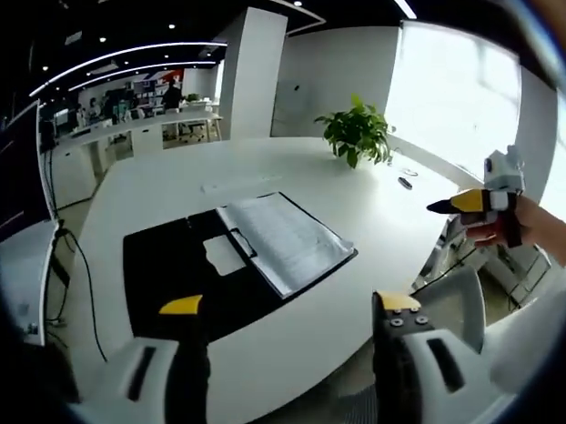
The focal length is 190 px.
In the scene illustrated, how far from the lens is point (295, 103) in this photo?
3148 mm

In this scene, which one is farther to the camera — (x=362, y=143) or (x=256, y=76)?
(x=256, y=76)

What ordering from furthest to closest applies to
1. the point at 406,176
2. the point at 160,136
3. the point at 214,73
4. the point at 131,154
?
the point at 214,73 > the point at 131,154 > the point at 160,136 > the point at 406,176

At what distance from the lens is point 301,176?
766mm

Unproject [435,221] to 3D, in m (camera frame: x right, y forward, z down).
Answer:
(0.617, 0.599, 0.041)

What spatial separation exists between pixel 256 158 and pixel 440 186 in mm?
1306

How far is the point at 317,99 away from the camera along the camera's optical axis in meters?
2.790

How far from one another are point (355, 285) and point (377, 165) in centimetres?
98.7

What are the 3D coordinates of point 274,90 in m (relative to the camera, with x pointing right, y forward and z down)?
(-0.155, 2.698, -1.990)

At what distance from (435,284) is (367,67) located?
2.895 meters

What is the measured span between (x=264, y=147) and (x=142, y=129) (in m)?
1.742

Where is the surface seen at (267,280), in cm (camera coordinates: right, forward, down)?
(-2.8, 33.5, 12.5)

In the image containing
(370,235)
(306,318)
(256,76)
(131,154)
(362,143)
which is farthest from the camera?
(131,154)

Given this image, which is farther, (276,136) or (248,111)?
(276,136)

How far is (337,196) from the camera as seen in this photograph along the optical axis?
655mm

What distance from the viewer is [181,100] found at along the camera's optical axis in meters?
3.643

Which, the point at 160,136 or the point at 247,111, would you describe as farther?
the point at 247,111

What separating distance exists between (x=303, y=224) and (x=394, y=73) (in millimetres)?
2590

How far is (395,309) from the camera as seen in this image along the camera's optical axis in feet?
0.242

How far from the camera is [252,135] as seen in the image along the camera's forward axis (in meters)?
2.978

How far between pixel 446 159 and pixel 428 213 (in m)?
1.684

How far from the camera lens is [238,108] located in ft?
8.391

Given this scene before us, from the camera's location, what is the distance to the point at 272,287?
0.326 metres
